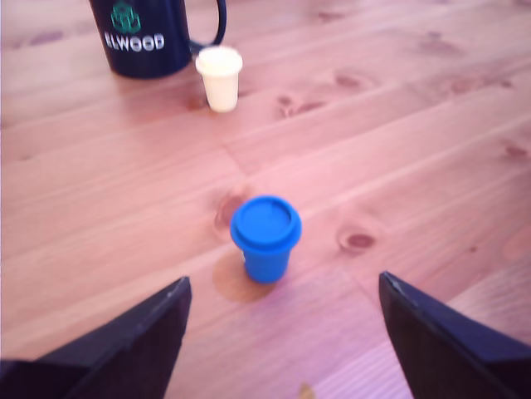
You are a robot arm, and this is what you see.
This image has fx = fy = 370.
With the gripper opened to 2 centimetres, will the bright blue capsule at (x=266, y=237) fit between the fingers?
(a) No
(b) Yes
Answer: a
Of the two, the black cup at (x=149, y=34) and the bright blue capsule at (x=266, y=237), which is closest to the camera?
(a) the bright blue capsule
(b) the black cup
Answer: a
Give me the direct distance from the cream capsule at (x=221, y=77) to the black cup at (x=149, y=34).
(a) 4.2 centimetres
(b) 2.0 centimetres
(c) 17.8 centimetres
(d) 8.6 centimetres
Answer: d
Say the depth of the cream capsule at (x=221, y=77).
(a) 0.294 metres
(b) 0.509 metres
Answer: a
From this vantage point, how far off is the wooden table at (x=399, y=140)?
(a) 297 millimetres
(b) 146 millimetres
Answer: a
